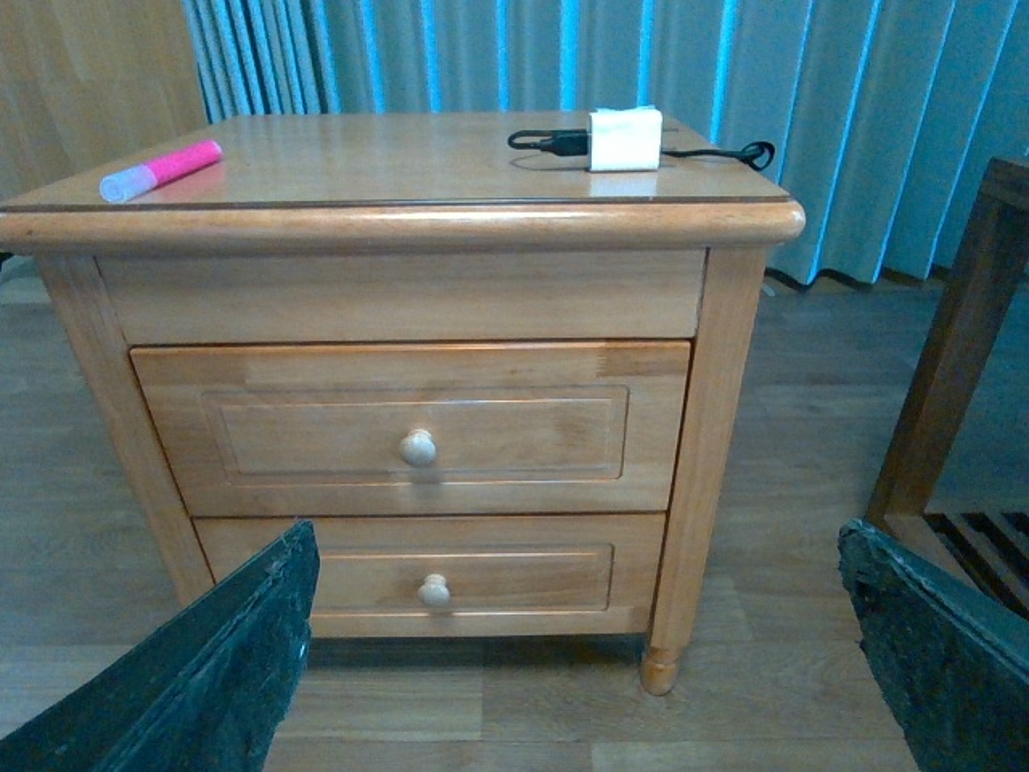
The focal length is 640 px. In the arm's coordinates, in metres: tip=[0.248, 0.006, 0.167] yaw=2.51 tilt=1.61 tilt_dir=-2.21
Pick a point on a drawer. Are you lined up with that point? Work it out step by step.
Drawer: pixel (531, 435)
Where the gripper would land, going straight down: below the image
Offset right in the image ≈ -0.002 m
Offset up in the image ≈ 0.311 m
Image right, in the arm's axes = (cos(yaw), sin(yaw)) = (cos(2.51), sin(2.51)) = (-0.807, 0.590)
Image up, in the arm's axes = (-sin(yaw), cos(yaw)) = (-0.590, -0.807)
Move = offset right × image right + offset up × image up = -0.002 × (-0.807, 0.590) + 0.311 × (-0.590, -0.807) = (-0.182, -0.252) m
Goal = tip + move = (0.248, 0.006) + (-0.182, -0.252) = (0.066, -0.246) m
Distance to move = √((-0.182)² + (-0.252)²) = 0.311 m
Lined up (within 0.02 m)? 0.311 ≥ 0.02, so no
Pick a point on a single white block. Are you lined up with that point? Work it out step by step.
Single white block: pixel (624, 137)
Where the gripper would land, going straight down: below the image
Offset right in the image ≈ 0.065 m
Offset up in the image ≈ 0.372 m
Image right, in the arm's axes = (cos(yaw), sin(yaw)) = (cos(2.51), sin(2.51)) = (-0.807, 0.590)
Image up, in the arm's axes = (-sin(yaw), cos(yaw)) = (-0.590, -0.807)
Move = offset right × image right + offset up × image up = 0.065 × (-0.807, 0.590) + 0.372 × (-0.590, -0.807) = (-0.272, -0.262) m
Goal = tip + move = (0.248, 0.006) + (-0.272, -0.262) = (-0.024, -0.256) m
Distance to move = √((-0.272)² + (-0.262)²) = 0.378 m
Lined up (within 0.02 m)? 0.378 ≥ 0.02, so no
